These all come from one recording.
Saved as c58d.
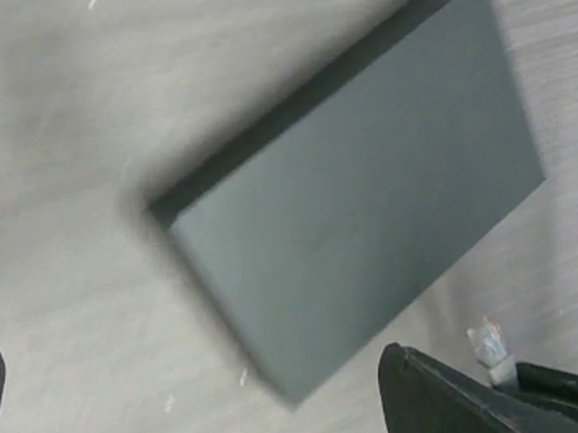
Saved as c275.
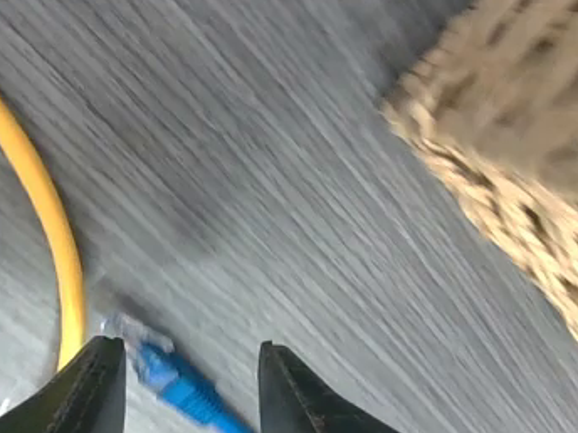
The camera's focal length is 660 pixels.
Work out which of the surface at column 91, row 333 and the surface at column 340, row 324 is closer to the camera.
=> The surface at column 91, row 333
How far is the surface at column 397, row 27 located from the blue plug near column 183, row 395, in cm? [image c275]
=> 10.9 cm
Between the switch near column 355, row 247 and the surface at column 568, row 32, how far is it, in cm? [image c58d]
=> 16.7 cm
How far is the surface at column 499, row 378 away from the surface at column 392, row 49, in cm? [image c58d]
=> 15.7 cm
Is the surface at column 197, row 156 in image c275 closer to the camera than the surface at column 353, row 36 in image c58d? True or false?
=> True
